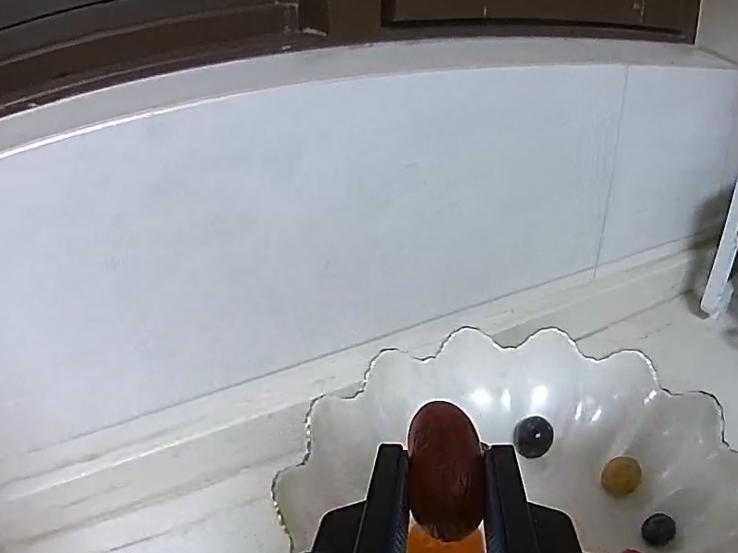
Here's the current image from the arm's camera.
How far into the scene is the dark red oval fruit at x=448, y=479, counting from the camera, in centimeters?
11.1 centimeters
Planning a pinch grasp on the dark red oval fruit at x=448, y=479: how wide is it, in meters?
0.016 meters
